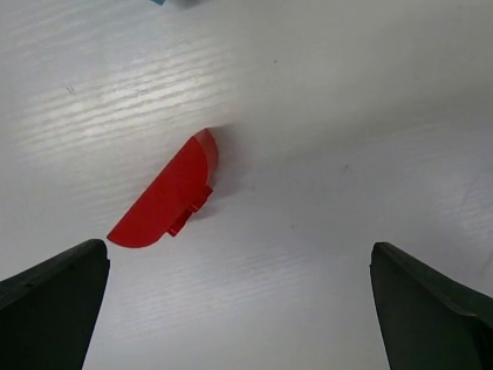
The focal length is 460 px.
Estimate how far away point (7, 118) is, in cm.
23.1
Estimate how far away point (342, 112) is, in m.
0.217
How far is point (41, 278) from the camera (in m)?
0.109
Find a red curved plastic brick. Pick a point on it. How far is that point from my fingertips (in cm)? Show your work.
Where the fingertips would meet: pixel (236, 252), depth: about 14.9 cm
Red curved plastic brick: pixel (180, 190), depth: about 20.1 cm
Ahead = object depth - fingertip depth = 20.1 - 14.9 = 5.2 cm
Right of the fingertips: about -2.7 cm
Down from the fingertips: about -2.0 cm
Total distance = sqrt(ahead^2 + right^2 + down^2) = sqrt(5.2^2 + (-2.7)^2 + (-2.0)^2) = 6.2 cm
